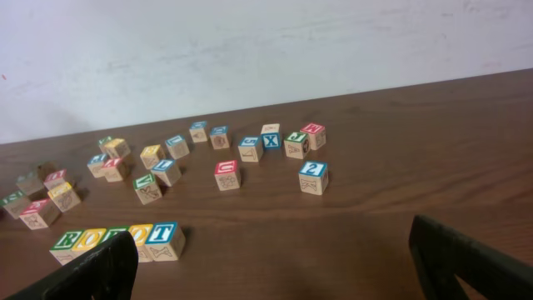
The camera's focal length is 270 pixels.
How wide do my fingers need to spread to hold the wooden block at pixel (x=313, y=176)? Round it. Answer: 4 cm
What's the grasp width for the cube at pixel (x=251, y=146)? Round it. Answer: 4 cm
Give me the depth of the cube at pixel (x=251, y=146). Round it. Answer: 42 cm
